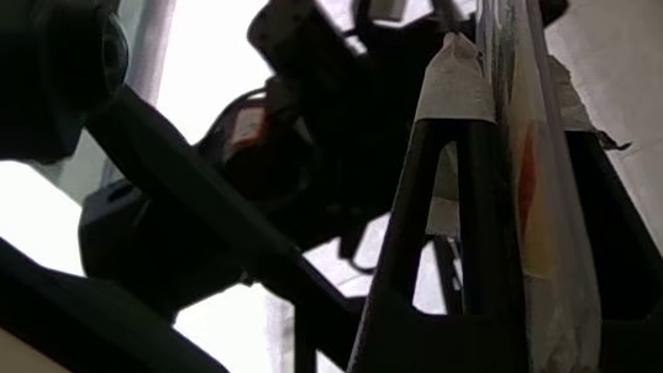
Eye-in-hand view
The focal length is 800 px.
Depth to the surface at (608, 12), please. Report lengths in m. 2.235
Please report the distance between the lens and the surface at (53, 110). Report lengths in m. 0.124
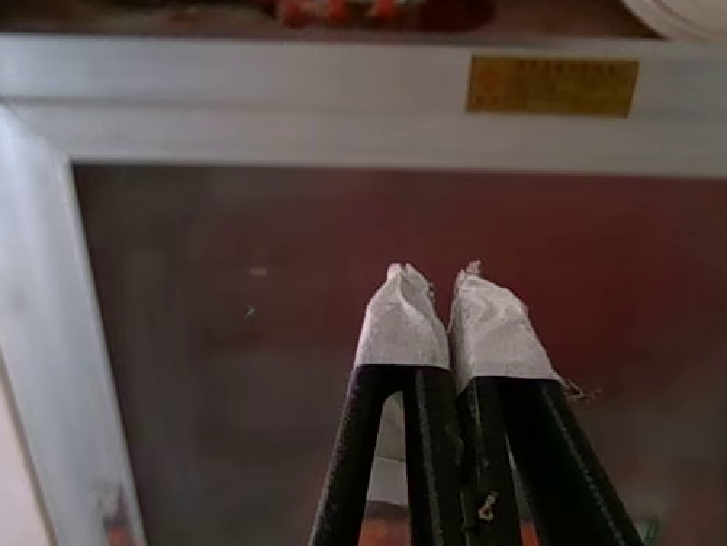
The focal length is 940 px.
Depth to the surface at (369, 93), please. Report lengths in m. 0.521
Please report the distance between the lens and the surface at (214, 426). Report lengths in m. 0.688
